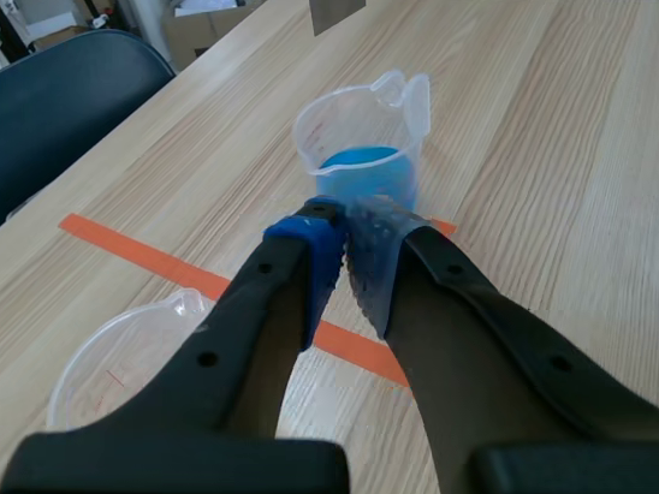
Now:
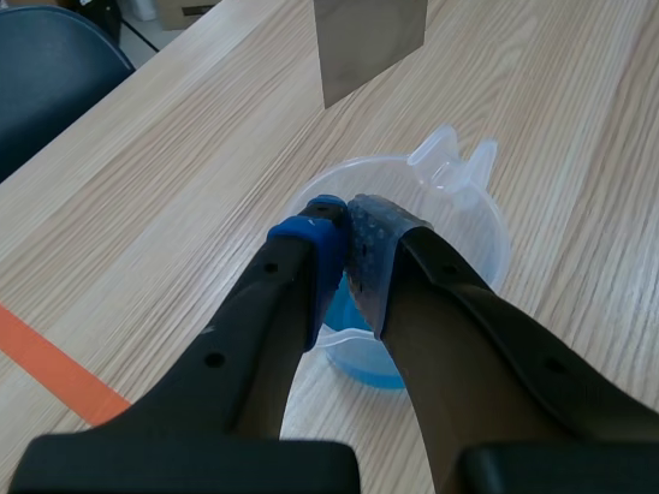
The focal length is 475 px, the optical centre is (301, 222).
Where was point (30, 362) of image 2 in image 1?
[124, 252]
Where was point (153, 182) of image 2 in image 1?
[199, 143]
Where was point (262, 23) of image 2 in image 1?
[272, 36]
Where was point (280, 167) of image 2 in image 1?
[291, 126]
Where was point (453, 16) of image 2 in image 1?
[416, 21]
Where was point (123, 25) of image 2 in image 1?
hidden
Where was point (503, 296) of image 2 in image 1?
[445, 186]
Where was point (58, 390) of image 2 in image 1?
[146, 264]
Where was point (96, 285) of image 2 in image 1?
[165, 206]
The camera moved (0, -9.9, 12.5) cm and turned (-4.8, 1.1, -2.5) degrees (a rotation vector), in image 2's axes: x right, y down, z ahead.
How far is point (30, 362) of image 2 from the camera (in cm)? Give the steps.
In image 1: (124, 252)
Lens distortion: small
Corrected for the turn = (124, 252) rotated by (4.8, -1.1, 2.5) degrees = (113, 204)
Parallax in y = 204 - 362 = -158 px
Pixels from centre = 204 - 222 = -18 px
Depth = (focal length * move down - pixels from centre * move ahead) / parallax = (475 * (-9.9) - (-18) * 12.5) / (-158) = (-4702.5 - (-225)) / (-158) = -4477.5 / (-158) = 28.3 cm
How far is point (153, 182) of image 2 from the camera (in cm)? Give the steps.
In image 1: (199, 143)
Lens distortion: small
Corrected for the turn = (199, 143) rotated by (4.8, -1.1, 2.5) degrees = (192, 96)
Parallax in y = 96 - 182 = -86 px
Pixels from centre = 96 - 222 = -126 px
Depth = (focal length * move down - pixels from centre * move ahead) / parallax = (475 * (-9.9) - (-126) * 12.5) / (-86) = (-4702.5 - (-1575)) / (-86) = -3127.5 / (-86) = 36.4 cm
